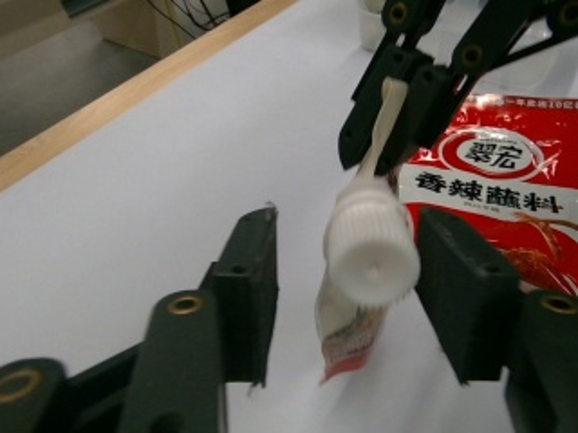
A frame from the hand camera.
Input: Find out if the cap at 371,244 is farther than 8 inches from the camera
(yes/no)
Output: no
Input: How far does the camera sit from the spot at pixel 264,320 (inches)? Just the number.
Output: 3.3
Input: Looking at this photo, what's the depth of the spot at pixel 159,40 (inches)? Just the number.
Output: 65.4
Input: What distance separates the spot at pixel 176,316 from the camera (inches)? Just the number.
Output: 2.7
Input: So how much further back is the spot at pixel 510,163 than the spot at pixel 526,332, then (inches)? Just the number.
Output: 10.2
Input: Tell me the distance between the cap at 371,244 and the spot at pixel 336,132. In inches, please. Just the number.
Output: 12.5
